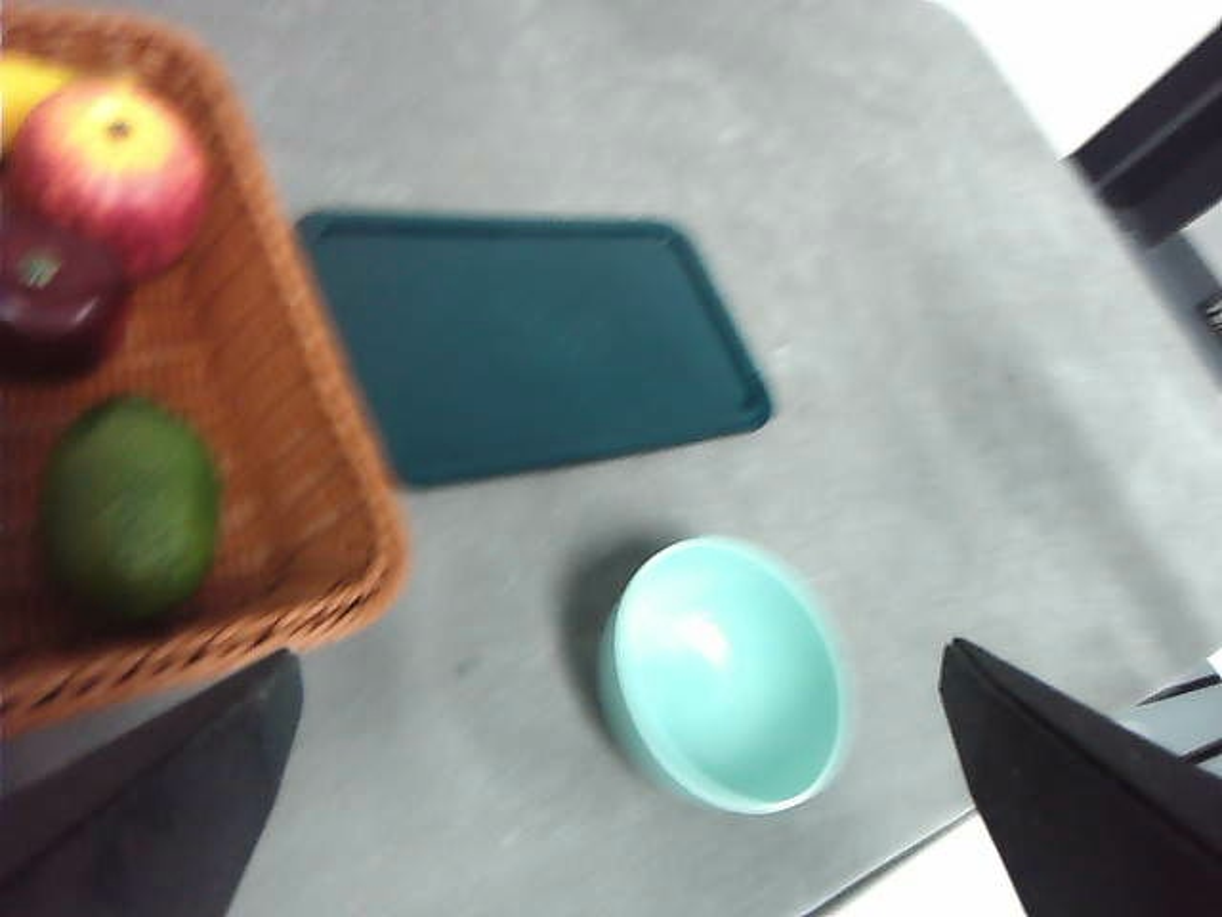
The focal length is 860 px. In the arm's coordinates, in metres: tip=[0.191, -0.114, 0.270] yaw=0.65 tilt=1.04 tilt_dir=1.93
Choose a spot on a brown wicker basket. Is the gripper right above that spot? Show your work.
Brown wicker basket: at (316, 411)
Where the gripper would land: (316, 909)
Error right in the image ≈ -0.044 m
Error up in the image ≈ 0.164 m
Image right, in the arm's axes = (cos(yaw), sin(yaw)) = (cos(0.65), sin(0.65)) = (0.796, 0.605)
Image up, in the arm's axes = (-sin(yaw), cos(yaw)) = (-0.605, 0.796)
Move = error right * image right + error up * image up = -0.044 * (0.796, 0.605) + 0.164 * (-0.605, 0.796) = (-0.134, 0.104) m
Goal = tip + move = (0.191, -0.114) + (-0.134, 0.104) = (0.057, -0.010) m
Distance to move = sqrt((-0.134)^2 + 0.104^2) = 0.170 m
Lined up (within 0.02 m)? 0.170 >= 0.02, so no
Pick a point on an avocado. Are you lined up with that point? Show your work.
Avocado: at (130, 507)
Where the gripper would land: (316, 909)
Error right in the image ≈ -0.092 m
Error up in the image ≈ 0.106 m
Image right, in the arm's axes = (cos(yaw), sin(yaw)) = (cos(0.65), sin(0.65)) = (0.796, 0.605)
Image up, in the arm's axes = (-sin(yaw), cos(yaw)) = (-0.605, 0.796)
Move = error right * image right + error up * image up = -0.092 * (0.796, 0.605) + 0.106 * (-0.605, 0.796) = (-0.137, 0.029) m
Goal = tip + move = (0.191, -0.114) + (-0.137, 0.029) = (0.054, -0.085) m
Distance to move = sqrt((-0.137)^2 + 0.029^2) = 0.140 m
Lined up (within 0.02 m)? 0.140 >= 0.02, so no
